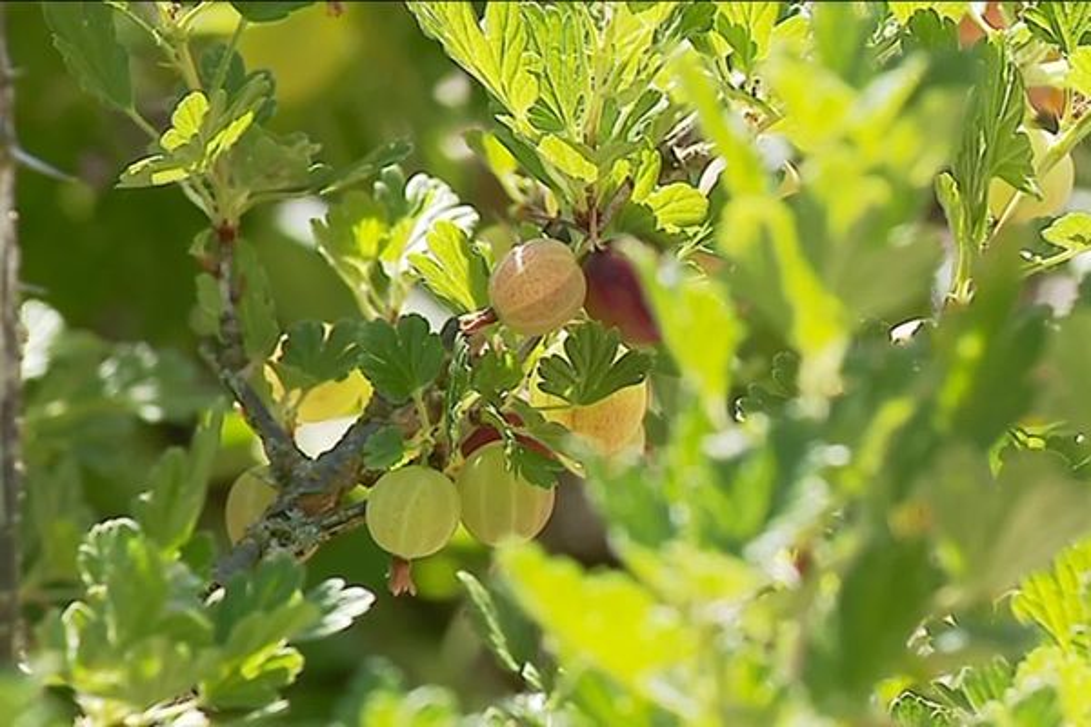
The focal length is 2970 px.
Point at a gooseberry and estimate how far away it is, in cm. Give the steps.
Location: (599, 417)
Opposite edges: (531, 404), (642, 420)
Apparent size = √((642 − 531)² + (420 − 404)²) = 112 px
Actual size ≈ 1.9 cm
Distance = focal length × actual size / apparent size = 2970 × 1.9 / 112 = 50.4 cm
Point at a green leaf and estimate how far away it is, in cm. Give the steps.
Location: (991, 142)
Opposite edges: (977, 246), (1004, 49)
Apparent size = √((1004 − 977)² + (246 − 49)²) = 199 px
Actual size ≈ 3.2 cm
Distance = focal length × actual size / apparent size = 2970 × 3.2 / 199 = 47.8 cm
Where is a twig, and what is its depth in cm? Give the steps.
Location: (257, 415)
Opposite edges: (206, 346), (295, 468)
Apparent size = √((295 − 206)² + (468 − 346)²) = 151 px
Actual size ≈ 2.7 cm
Distance = focal length × actual size / apparent size = 2970 × 2.7 / 151 = 53.1 cm
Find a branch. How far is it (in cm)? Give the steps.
Location: (304, 487)
Opposite edges: (213, 586), (402, 408)
Apparent size = √((402 − 213)² + (586 − 408)²) = 260 px
Actual size ≈ 4.4 cm
Distance = focal length × actual size / apparent size = 2970 × 4.4 / 260 = 50.3 cm
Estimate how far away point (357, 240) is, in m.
0.544
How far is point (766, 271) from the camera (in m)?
0.359
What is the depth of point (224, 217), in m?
0.530
